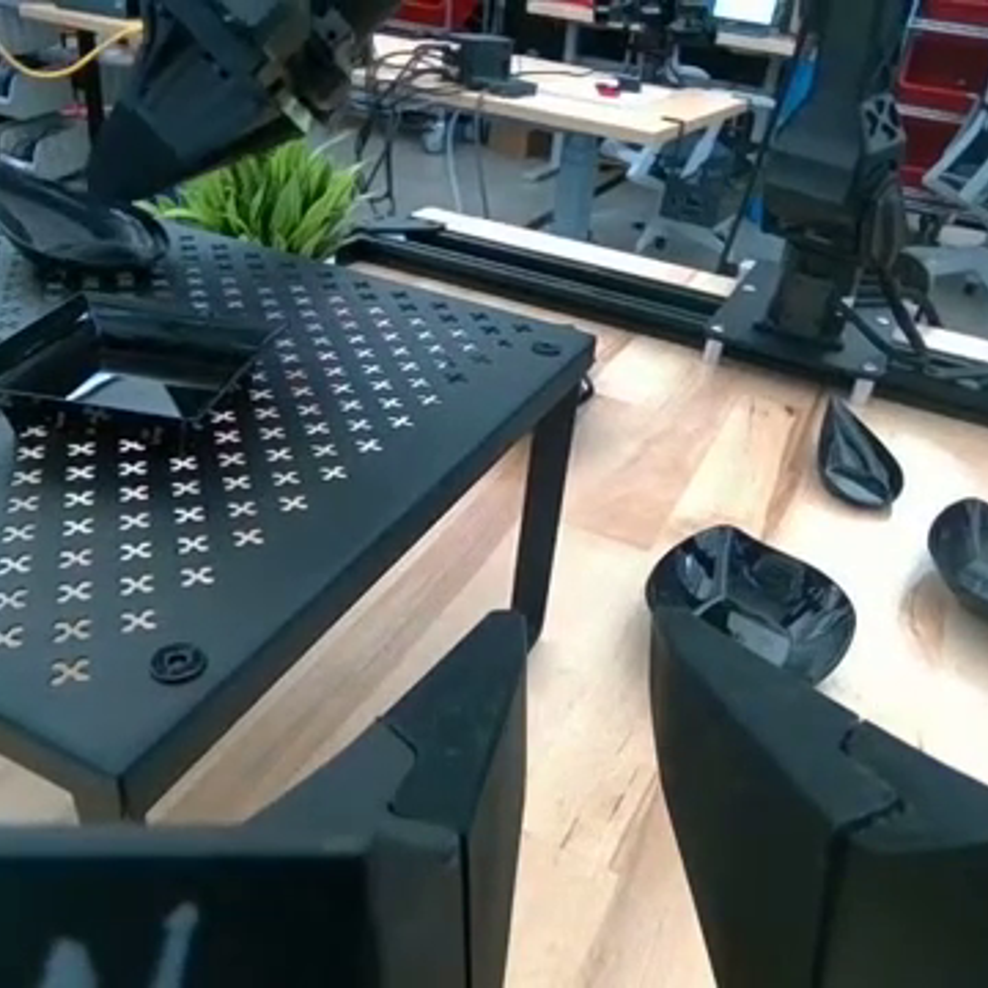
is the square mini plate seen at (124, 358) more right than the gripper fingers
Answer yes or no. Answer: No.
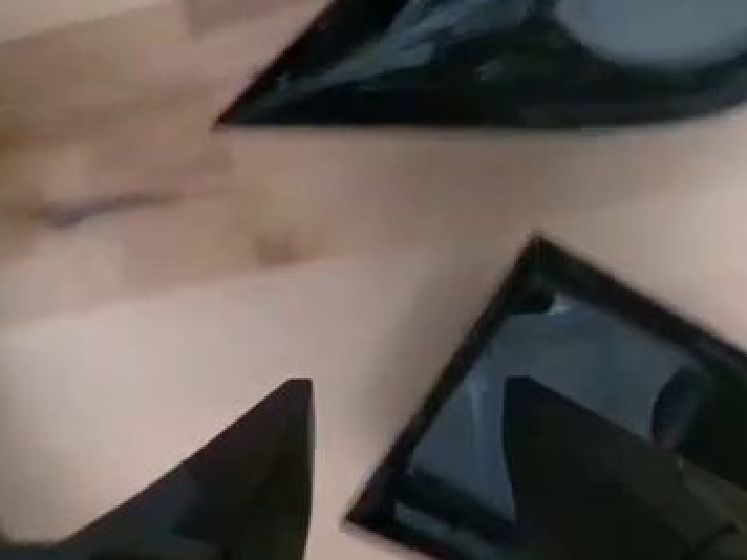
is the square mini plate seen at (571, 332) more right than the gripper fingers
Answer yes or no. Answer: Yes.
